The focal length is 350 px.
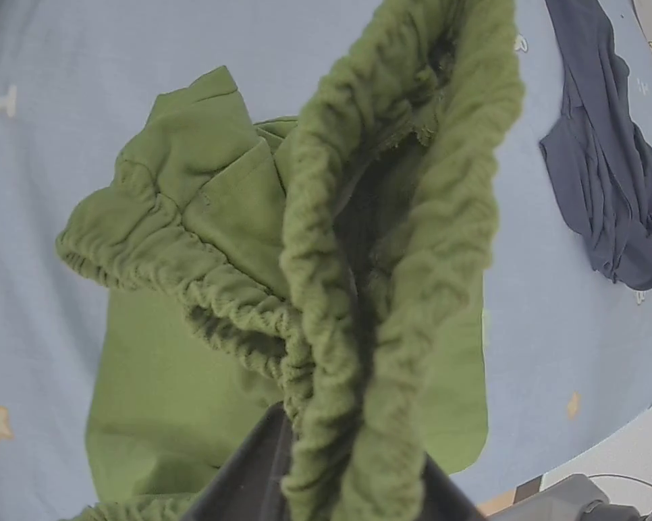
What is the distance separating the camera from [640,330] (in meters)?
0.46

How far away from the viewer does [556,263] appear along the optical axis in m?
0.37

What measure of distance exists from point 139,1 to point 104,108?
0.10 meters

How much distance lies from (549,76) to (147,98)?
1.569 ft

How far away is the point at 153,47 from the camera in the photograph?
228mm

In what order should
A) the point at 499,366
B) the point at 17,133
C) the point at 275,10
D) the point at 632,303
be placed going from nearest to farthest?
the point at 17,133 → the point at 275,10 → the point at 499,366 → the point at 632,303

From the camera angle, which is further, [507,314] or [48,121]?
[507,314]

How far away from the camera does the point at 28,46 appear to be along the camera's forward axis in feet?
0.63

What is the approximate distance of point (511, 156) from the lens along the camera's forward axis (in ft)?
1.14

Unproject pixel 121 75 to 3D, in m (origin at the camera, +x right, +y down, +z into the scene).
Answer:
(-0.157, -0.137, 0.221)

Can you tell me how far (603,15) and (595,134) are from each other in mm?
231

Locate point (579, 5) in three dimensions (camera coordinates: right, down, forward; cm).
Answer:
(38.6, -37.5, 36.8)

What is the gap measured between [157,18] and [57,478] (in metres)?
0.38

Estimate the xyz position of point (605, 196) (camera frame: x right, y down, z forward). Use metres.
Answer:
(0.364, -0.075, 0.374)

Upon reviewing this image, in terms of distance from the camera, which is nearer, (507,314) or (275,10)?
(275,10)

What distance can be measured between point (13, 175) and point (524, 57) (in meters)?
0.55

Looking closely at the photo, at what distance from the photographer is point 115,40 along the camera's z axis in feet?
0.71

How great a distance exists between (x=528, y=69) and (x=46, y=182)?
52.2 cm

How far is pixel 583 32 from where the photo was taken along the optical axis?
14.73 inches

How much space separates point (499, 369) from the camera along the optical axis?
342mm

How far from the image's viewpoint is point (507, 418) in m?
0.35

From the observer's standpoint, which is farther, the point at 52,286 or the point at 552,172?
the point at 552,172

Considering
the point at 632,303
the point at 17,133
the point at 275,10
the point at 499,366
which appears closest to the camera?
the point at 17,133
